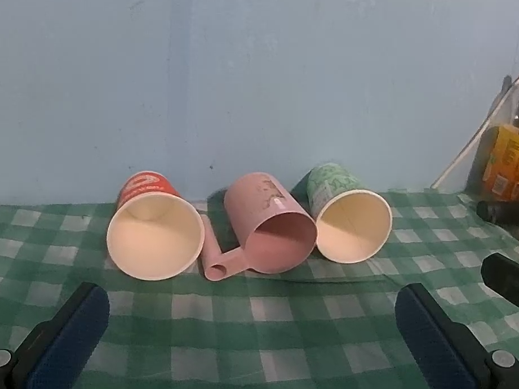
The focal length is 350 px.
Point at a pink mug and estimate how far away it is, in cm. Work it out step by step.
Location: (275, 235)
Endpoints: (250, 174), (262, 272)
Size in pixels = sqrt((262 - 250)^2 + (272 - 174)^2) = 99 px
Physical size ≈ 10.6 cm
Depth = focal length * physical size / size in pixels = 350 * 10.6 / 99 = 37.5 cm
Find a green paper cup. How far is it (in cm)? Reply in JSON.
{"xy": [354, 219], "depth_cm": 39.3}
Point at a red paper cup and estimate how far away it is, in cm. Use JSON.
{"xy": [154, 237], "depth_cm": 35.4}
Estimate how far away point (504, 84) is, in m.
0.485
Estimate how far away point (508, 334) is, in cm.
27.0
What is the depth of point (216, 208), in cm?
44.2
